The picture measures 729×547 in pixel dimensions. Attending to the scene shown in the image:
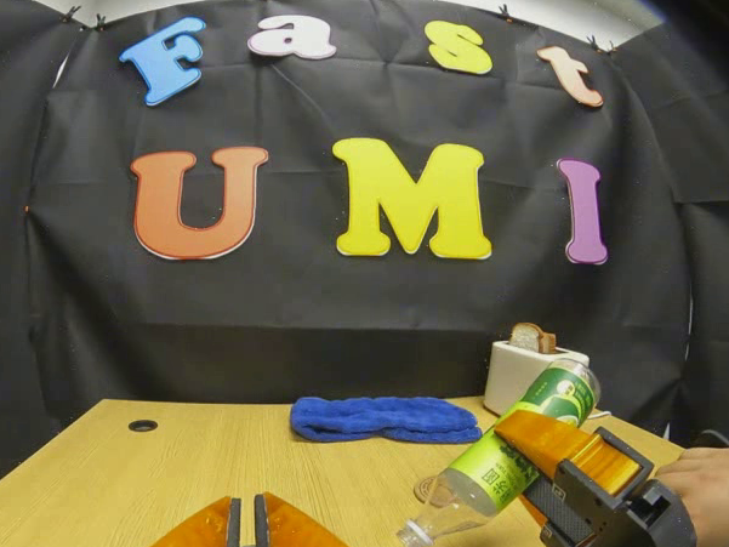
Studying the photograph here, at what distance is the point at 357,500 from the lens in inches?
15.34

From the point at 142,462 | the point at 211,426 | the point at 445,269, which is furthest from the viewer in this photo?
the point at 445,269

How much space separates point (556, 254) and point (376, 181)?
0.452 metres

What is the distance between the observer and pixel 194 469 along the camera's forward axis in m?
0.409

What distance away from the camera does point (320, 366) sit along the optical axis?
2.444 feet

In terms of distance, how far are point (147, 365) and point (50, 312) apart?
0.918 ft

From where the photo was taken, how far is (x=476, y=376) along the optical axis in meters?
0.804

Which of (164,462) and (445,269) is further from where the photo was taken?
(445,269)

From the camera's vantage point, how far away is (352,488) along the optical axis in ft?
1.374

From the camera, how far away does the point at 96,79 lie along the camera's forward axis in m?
0.775

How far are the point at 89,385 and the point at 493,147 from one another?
1138 millimetres

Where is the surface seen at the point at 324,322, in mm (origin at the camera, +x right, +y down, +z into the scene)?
(-78, 108, 754)

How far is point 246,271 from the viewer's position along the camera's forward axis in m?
0.751

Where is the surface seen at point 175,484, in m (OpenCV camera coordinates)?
(-0.216, 0.291, 0.361)

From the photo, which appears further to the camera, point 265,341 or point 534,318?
point 534,318

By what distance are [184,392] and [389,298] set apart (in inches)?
18.90

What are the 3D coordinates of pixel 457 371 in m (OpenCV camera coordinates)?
(0.210, 0.225, 0.796)

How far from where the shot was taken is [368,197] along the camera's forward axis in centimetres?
81.2

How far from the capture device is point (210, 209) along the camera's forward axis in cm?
76.7

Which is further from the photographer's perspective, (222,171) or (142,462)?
(222,171)

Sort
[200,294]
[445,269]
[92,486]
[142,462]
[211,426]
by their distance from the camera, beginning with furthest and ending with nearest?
[445,269] > [200,294] > [211,426] > [142,462] > [92,486]

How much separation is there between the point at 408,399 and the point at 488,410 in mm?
194

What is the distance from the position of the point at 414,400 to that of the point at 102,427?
0.566 meters
